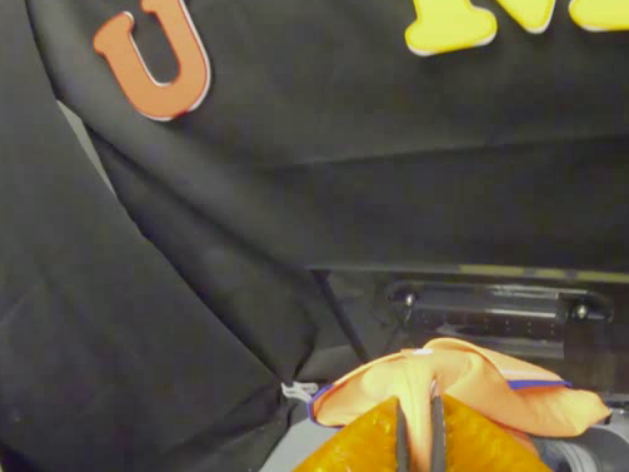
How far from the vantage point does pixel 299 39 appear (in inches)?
21.25

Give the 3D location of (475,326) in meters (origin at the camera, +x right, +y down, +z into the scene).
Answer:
(0.134, 0.089, 0.314)

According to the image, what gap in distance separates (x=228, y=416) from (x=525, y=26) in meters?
1.44

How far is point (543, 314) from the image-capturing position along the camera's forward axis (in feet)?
0.89

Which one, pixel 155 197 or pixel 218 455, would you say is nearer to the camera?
pixel 155 197

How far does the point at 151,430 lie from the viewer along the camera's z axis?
1095mm

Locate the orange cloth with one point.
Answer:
[477, 377]

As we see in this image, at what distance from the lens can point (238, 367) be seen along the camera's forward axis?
121.9cm

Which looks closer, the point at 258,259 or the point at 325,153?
the point at 325,153

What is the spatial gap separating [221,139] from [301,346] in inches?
32.42

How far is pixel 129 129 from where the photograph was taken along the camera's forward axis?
849mm

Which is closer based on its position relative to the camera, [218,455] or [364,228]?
[364,228]

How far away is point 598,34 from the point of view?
0.35m

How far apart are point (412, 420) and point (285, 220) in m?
0.79

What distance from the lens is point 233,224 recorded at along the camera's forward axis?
3.084ft

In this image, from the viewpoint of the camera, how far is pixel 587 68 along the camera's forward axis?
38.9 cm

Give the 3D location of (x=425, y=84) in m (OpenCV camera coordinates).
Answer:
(0.145, -0.246, 0.515)

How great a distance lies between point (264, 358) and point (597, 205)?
3.638 ft
